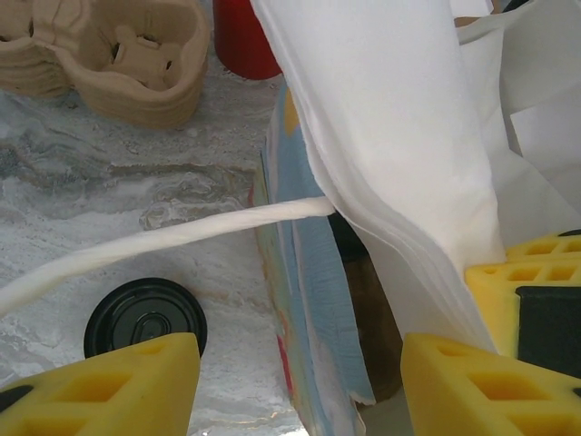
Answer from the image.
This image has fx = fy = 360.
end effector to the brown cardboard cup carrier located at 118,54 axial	27.2 centimetres
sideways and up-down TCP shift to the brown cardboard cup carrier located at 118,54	16.0 centimetres to the left, 6.8 centimetres up
